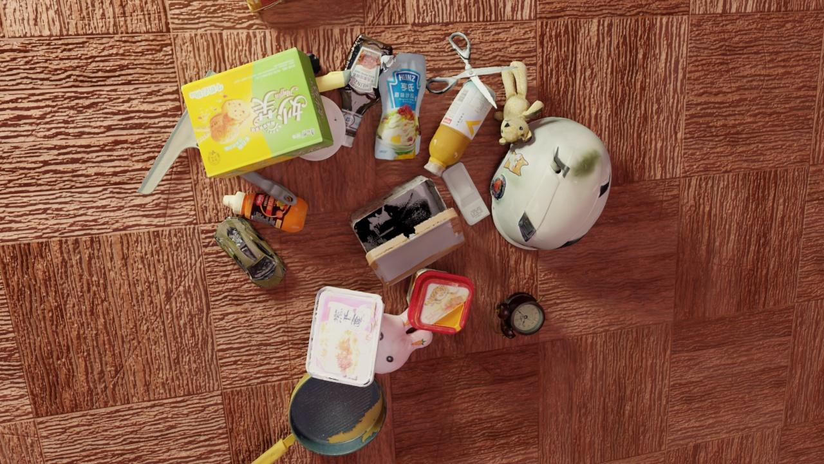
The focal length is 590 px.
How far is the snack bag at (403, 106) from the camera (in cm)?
107.8
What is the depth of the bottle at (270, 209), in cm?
107.2
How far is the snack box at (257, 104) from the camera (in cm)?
97.3
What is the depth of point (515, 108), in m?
1.08
